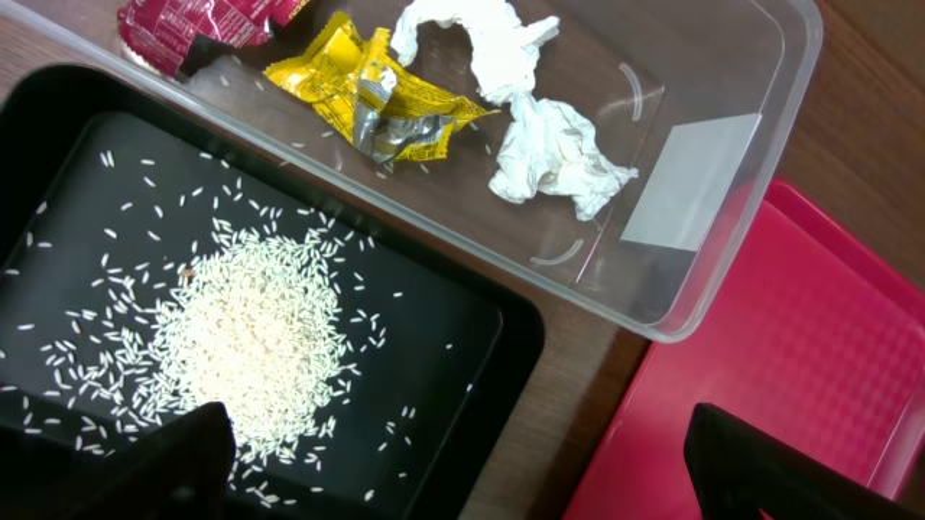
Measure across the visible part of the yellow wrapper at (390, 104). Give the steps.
True size ≈ 9.0 cm
Edge pixels: (313, 42), (447, 151)
Apparent size = √((447 − 313)² + (151 − 42)²) = 173 px
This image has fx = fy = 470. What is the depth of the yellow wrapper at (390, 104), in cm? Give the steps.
Distance = focal length × true size / apparent size = 470 × 9.0 / 173 = 24.5 cm
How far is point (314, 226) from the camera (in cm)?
26.0
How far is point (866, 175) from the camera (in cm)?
38.4
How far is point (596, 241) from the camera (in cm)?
31.3
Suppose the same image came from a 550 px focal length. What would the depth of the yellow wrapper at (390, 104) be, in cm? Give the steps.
Distance = focal length × true size / apparent size = 550 × 9.0 / 173 = 28.6 cm
